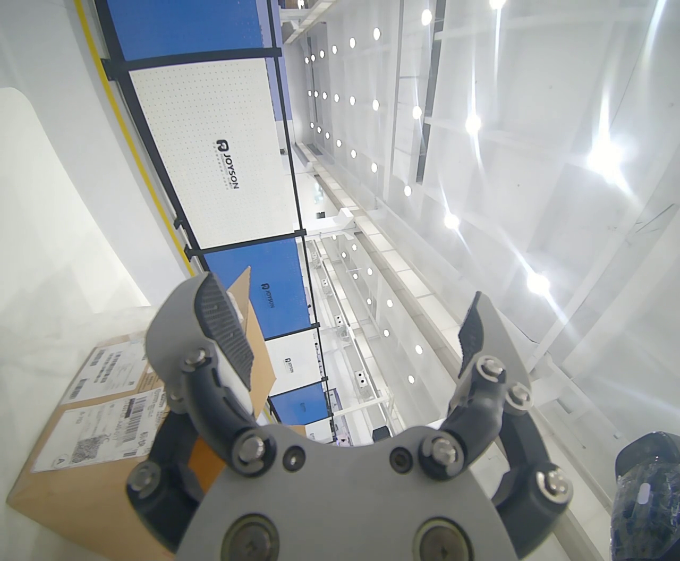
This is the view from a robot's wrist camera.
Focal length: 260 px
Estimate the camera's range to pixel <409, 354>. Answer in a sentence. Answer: Pixel <409, 354> sits 7.10 m from the camera.
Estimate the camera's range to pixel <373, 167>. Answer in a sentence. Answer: Pixel <373, 167> sits 8.35 m from the camera.
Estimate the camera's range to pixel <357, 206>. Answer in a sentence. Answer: Pixel <357, 206> sits 9.44 m from the camera.
